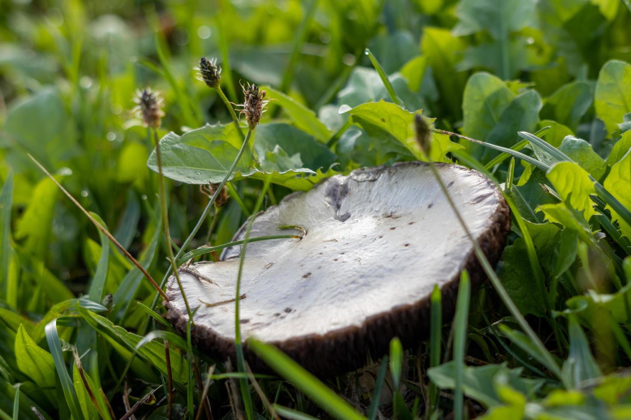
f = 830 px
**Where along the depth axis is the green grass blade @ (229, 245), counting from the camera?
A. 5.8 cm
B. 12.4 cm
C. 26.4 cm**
C

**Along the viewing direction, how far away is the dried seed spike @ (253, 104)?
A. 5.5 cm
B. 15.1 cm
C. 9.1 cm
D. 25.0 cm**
D

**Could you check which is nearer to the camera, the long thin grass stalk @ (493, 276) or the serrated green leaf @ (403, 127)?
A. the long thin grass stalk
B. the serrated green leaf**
A

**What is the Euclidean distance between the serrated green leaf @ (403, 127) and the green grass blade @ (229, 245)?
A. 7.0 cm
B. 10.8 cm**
A

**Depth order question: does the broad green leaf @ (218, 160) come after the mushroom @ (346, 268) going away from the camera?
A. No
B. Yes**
B

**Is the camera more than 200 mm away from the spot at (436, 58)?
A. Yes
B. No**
A

